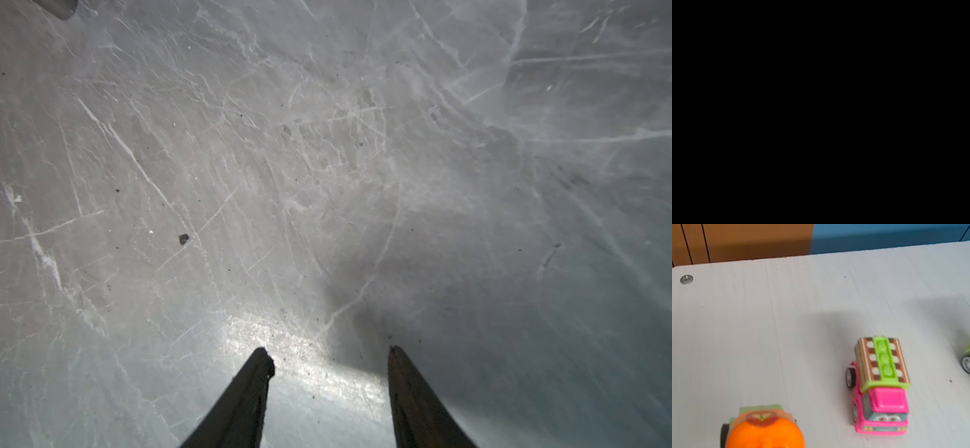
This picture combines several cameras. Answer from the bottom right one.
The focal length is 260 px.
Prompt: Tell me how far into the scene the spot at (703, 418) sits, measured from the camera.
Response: 15.5 cm

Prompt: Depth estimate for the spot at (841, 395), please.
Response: 18.3 cm

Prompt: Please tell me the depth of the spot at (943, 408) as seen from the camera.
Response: 19.3 cm

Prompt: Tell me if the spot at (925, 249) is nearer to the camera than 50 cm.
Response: yes

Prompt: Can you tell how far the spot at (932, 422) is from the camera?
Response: 18.6 cm

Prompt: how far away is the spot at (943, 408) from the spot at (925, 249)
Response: 16.1 cm

